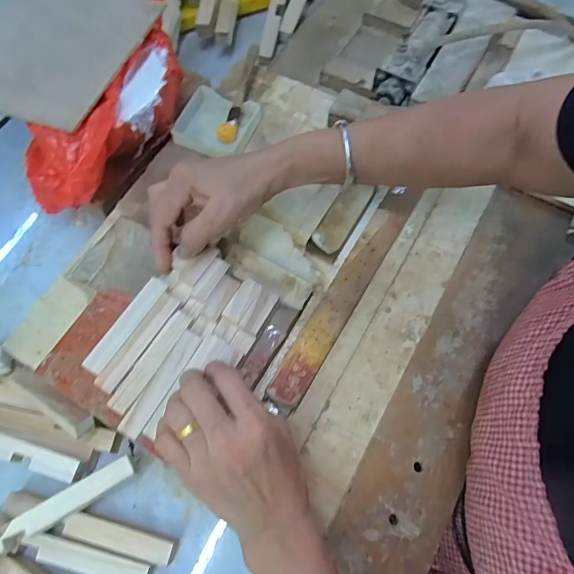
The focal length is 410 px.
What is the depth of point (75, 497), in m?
0.33
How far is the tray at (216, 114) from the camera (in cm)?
44.5
